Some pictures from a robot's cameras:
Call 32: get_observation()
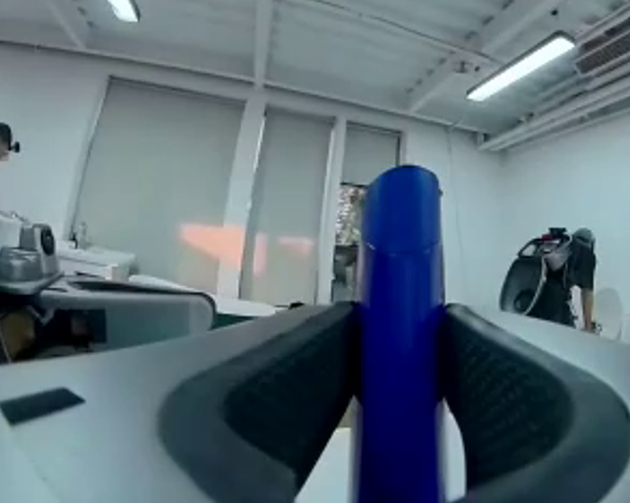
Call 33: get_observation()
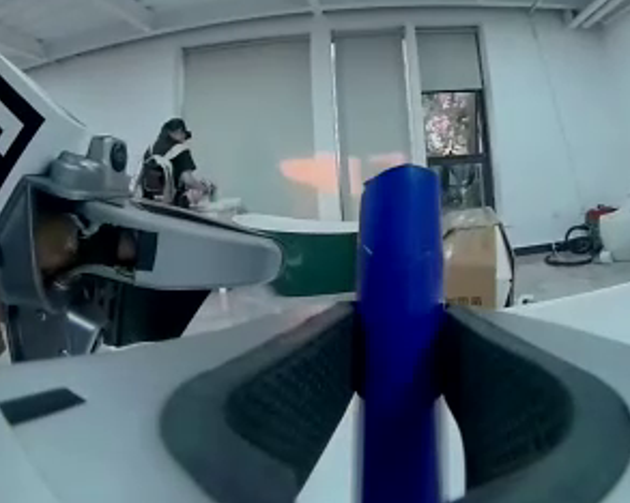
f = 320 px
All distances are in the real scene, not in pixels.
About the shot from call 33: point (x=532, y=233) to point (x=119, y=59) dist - 5.01 m
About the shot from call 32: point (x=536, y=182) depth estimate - 3.13 m
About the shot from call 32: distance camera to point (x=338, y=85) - 3.09 m
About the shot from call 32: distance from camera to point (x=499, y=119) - 3.34 m
